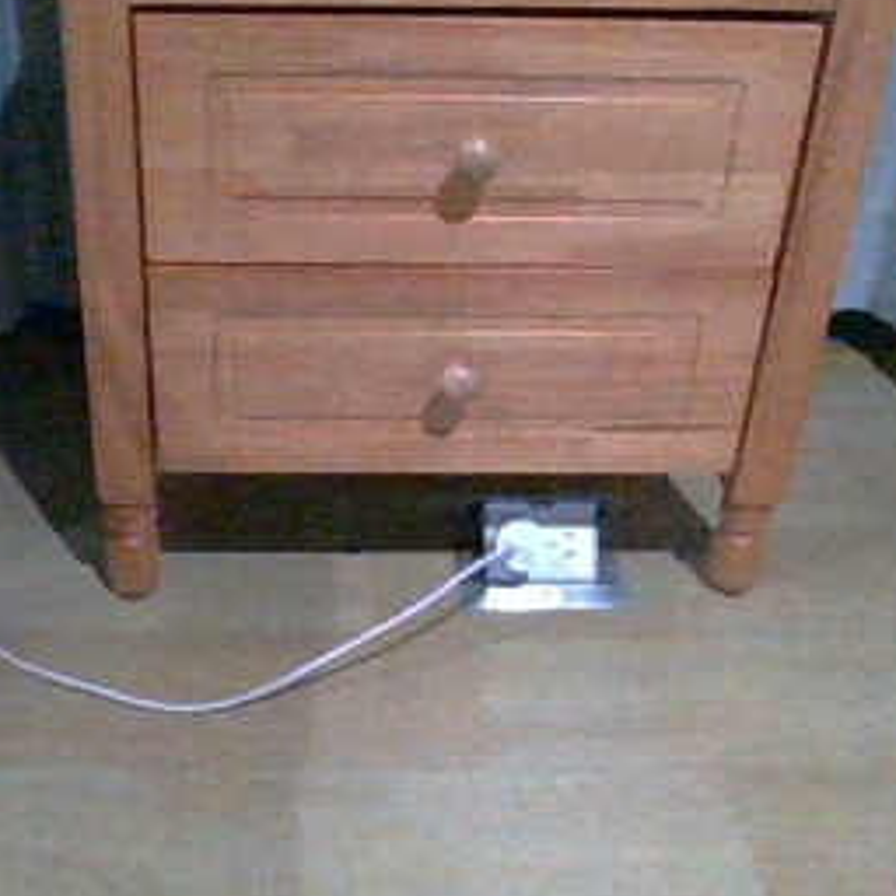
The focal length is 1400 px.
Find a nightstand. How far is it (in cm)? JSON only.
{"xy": [477, 61], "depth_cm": 74.2}
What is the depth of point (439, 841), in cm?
77.3
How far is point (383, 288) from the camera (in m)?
0.809
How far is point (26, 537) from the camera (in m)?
1.014
